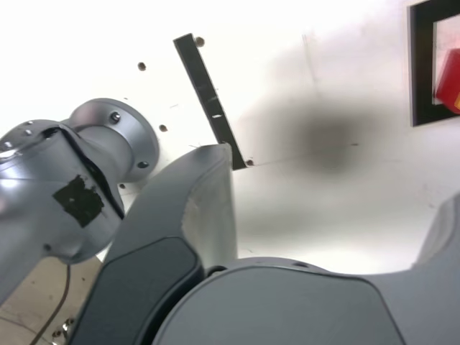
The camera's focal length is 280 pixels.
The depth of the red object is 0.23 m.
